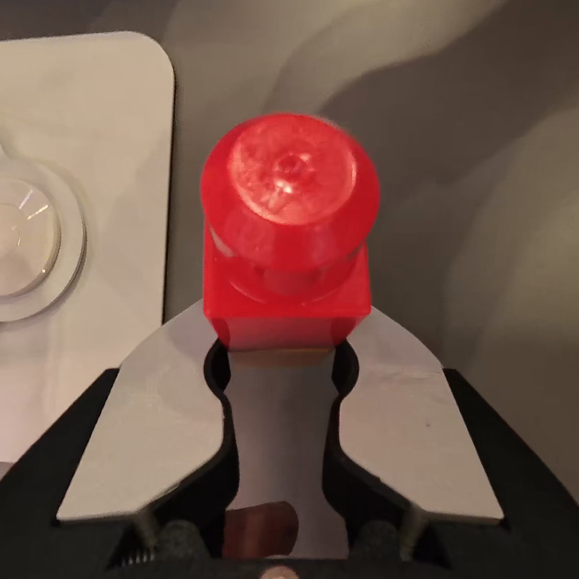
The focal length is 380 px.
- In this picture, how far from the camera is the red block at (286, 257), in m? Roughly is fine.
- About 0.06 metres.
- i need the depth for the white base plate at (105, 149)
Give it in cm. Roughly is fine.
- About 21 centimetres.
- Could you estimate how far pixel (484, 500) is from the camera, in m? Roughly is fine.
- About 0.06 metres.
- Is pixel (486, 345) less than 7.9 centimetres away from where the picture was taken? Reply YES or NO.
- NO.
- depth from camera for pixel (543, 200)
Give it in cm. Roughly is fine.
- About 18 centimetres.
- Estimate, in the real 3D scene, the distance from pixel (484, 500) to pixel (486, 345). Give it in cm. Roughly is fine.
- About 12 centimetres.
